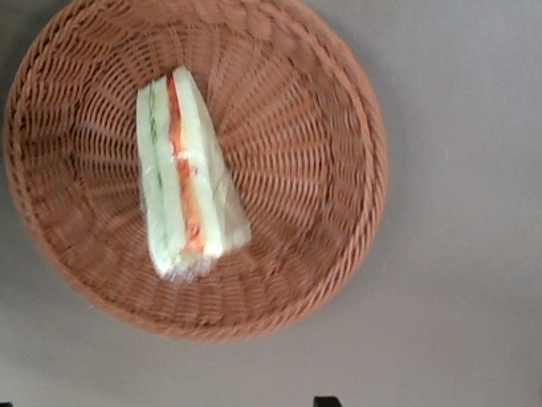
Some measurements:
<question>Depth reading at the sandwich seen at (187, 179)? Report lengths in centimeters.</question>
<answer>34.4</answer>
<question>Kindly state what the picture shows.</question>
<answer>The picture shows a wrapped sandwich with pale bread lying in a round wicker basket on a grey surface.</answer>
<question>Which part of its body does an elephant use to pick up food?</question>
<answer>An elephant uses its trunk to pick up food.</answer>
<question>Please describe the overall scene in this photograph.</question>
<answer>A round, reddish-brown wicker basket rests on a plain grey surface, seen from above. Inside it lies a wedge-shaped sandwich in clear wrapping, with pale bread and layers of orange-red and green filling. Small dark shapes are visible at the bottom edge of the image.</answer>
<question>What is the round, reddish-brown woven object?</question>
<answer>A wicker basket.</answer>
